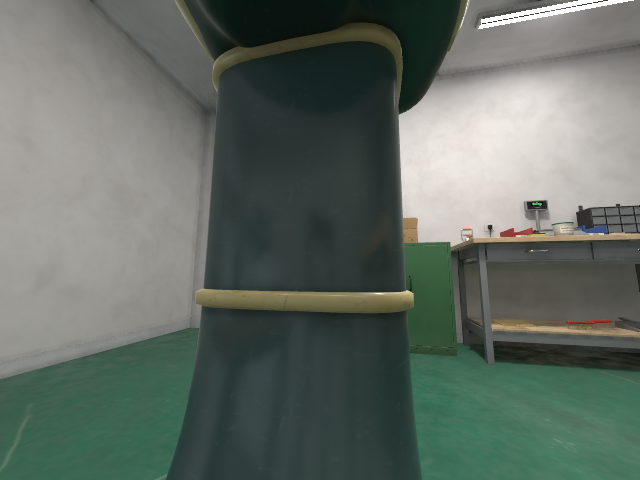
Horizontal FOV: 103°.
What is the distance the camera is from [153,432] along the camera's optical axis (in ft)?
3.280

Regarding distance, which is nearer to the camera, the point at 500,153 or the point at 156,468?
the point at 156,468

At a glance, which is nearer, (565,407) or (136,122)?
(565,407)

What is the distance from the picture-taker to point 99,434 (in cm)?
98.5

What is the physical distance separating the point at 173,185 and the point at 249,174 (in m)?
3.010

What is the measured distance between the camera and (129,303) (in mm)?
2297

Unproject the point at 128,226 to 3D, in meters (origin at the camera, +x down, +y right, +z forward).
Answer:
(-0.123, -1.743, 2.307)

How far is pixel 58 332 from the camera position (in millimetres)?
1783

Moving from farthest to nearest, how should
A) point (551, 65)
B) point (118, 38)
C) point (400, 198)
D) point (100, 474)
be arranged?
point (551, 65) → point (118, 38) → point (100, 474) → point (400, 198)

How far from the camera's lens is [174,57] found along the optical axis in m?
2.568

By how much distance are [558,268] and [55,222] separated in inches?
160.19

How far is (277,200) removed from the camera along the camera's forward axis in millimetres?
297

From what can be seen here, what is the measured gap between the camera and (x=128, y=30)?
2287 millimetres

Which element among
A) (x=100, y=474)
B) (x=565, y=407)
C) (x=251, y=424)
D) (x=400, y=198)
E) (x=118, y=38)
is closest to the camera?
(x=251, y=424)

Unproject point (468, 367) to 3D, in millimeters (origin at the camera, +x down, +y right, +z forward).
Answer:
(872, 1016, 1734)

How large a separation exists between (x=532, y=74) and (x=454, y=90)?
731mm

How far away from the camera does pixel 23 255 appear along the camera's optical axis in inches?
63.64

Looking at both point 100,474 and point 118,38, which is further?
point 118,38

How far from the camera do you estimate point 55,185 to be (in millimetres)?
1788

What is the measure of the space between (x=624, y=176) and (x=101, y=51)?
467.6cm

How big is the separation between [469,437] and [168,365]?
1.794 meters

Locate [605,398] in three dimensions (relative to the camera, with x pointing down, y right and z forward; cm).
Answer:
(81.3, 146.4, 129.9)

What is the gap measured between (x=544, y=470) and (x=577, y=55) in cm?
357.1
